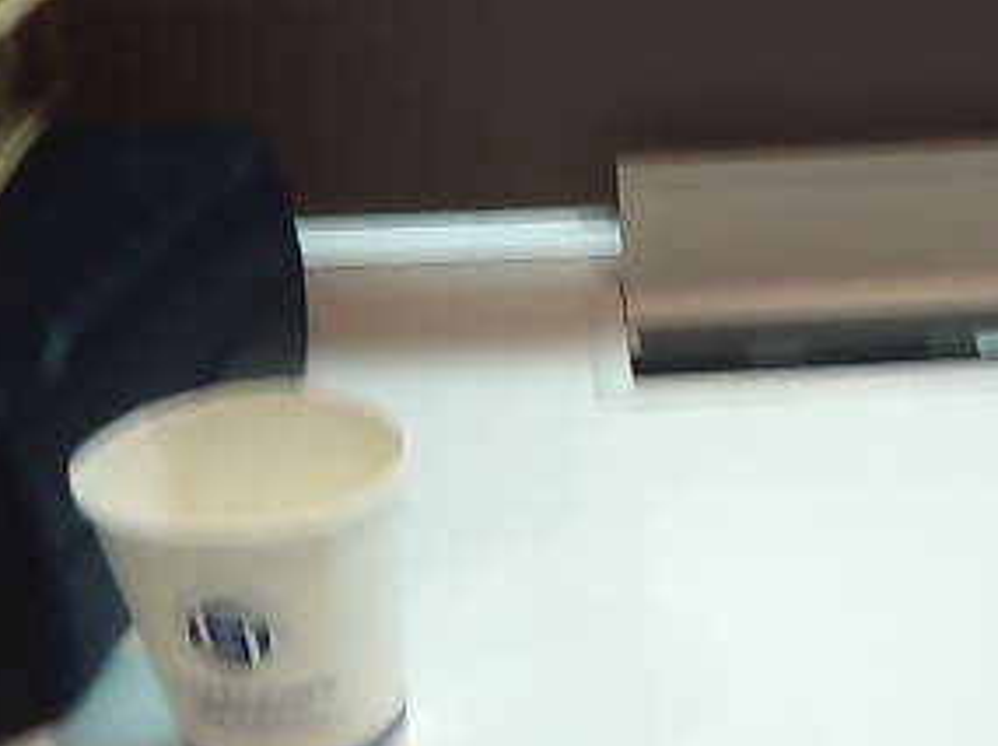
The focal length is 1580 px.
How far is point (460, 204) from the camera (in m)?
0.68
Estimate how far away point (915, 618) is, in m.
0.45
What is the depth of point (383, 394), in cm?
58.3
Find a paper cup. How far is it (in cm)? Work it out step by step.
Position in the image: (229, 565)
Edges: (139, 633), (398, 516)
Size in pixels = √((398 − 139)² + (633 − 516)²) = 284 px
Physical size ≈ 6.3 cm
Depth = focal length × physical size ÷ size in pixels = 1580 × 6.3 ÷ 284 = 35.0 cm
